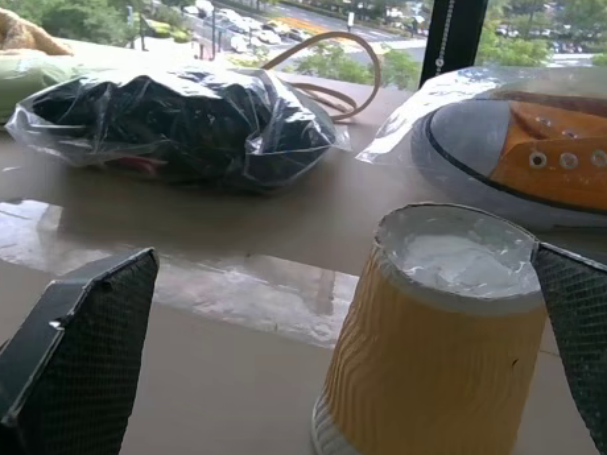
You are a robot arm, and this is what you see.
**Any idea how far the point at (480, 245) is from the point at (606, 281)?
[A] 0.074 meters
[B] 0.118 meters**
A

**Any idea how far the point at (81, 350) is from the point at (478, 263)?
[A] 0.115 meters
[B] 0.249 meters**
A

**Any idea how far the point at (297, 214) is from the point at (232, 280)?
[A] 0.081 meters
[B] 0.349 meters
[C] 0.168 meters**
A

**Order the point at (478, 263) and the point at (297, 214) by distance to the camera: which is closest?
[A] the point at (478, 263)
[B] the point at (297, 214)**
A

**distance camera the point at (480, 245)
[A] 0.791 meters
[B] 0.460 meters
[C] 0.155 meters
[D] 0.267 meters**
C

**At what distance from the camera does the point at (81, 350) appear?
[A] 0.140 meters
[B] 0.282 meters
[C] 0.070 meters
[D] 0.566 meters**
C

